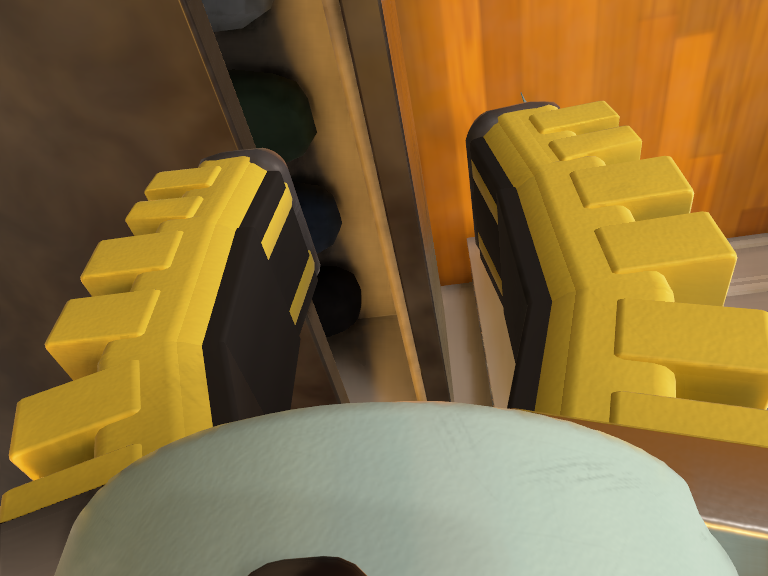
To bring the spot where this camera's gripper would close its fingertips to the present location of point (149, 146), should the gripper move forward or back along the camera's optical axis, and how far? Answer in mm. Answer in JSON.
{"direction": "forward", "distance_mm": 111}

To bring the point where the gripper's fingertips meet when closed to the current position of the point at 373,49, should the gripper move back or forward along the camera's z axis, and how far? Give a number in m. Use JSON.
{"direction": "forward", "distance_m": 0.130}

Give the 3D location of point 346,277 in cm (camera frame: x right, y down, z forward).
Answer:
(-2.9, -0.8, 48.3)

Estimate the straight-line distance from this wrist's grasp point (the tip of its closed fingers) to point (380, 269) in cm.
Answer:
39.1

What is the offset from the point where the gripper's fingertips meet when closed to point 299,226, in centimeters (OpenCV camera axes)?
(-1.7, -0.1, 0.4)

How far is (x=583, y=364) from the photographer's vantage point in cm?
6.7

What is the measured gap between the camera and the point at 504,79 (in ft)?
3.169

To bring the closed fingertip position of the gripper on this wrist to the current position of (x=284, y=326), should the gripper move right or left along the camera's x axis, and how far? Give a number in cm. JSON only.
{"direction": "left", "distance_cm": 1.9}

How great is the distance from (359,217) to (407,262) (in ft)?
0.501

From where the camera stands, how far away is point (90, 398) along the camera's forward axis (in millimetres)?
76

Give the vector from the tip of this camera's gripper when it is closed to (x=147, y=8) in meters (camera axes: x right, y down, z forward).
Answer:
(-0.075, -0.077, 0.076)

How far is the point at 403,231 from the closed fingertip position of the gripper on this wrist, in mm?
196

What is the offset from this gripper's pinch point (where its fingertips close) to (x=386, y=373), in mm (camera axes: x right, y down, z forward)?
(1, 81, 383)

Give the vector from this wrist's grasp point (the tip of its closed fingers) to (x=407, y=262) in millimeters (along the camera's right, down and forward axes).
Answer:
(12, -2, 209)

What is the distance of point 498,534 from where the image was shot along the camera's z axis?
0.131 feet

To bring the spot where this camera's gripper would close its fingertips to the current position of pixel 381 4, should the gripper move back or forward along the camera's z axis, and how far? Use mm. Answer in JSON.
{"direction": "forward", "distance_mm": 119}

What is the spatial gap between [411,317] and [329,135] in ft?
0.485

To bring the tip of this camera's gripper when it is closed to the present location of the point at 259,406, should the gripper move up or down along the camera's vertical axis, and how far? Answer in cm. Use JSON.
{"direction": "down", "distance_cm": 2.9}

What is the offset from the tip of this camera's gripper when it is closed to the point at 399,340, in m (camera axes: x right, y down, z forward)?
(0.013, 0.056, 0.406)

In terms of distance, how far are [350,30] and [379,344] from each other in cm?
31.9
